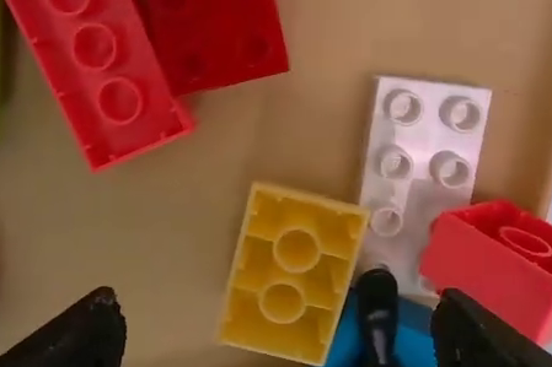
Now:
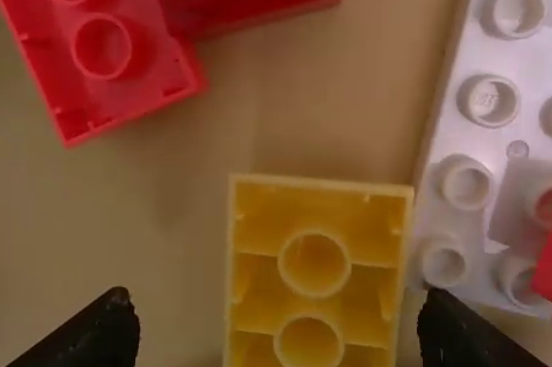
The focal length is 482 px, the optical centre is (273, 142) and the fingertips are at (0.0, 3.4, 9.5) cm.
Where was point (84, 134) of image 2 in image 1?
[107, 163]
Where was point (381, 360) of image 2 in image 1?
[327, 318]
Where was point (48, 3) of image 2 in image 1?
[78, 69]
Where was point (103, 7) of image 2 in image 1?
[120, 73]
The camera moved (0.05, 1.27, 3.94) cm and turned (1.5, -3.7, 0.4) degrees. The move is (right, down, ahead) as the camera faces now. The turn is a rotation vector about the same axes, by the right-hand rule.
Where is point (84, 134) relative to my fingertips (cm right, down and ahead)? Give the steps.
Same point in image 1: (107, 163)
Lens distortion: small
Corrected for the turn = (107, 163) rotated by (-1.5, 3.7, -0.4) degrees = (141, 176)
Parallax in x = 141 - 84 = 57 px
Pixels from centre = 141 - 273 = -132 px
Depth = (focal length * move right - pixels from centre * move ahead) / parallax = (482 * 0.05 - (-132) * 3.94) / 57 = (24.1 - (-520.08)) / 57 = 544.18 / 57 = 9.5 cm
Right of the camera = (x - centre x) * depth / focal length = (84 - 273) * 9.5 / 482 = -3.7 cm
Down from the camera = (y - centre y) * depth / focal length = (134 - 142) * 9.5 / 482 = -0.2 cm
From the fingertips = (right, down, depth) - fingertips = (-3.7, -0.2, 9.5) - (0.0, 3.4, 9.5) = (-3.7, -3.6, 0.0) cm
Between the fingers? no
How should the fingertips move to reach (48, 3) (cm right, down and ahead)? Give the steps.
Same point in image 1: (78, 69)
Lens distortion: small
Corrected for the turn = (78, 69) rotated by (-1.5, 3.7, -0.4) degrees = (114, 85)
Parallax in y = 85 - 3 = 82 px
Pixels from centre = 85 - 142 = -57 px
Depth = (focal length * move down - pixels from centre * move ahead) / parallax = (482 * 1.27 - (-57) * 3.94) / 82 = (612.14 - (-224.58)) / 82 = 836.72 / 82 = 10.2 cm
Right of the camera = (x - centre x) * depth / focal length = (48 - 273) * 10.2 / 482 = -4.8 cm
Down from the camera = (y - centre y) * depth / focal length = (3 - 142) * 10.2 / 482 = -2.9 cm
From the fingertips = (right, down, depth) - fingertips = (-4.8, -2.9, 10.2) - (0.0, 3.4, 9.5) = (-4.8, -6.3, 0.7) cm
Between the fingers? no
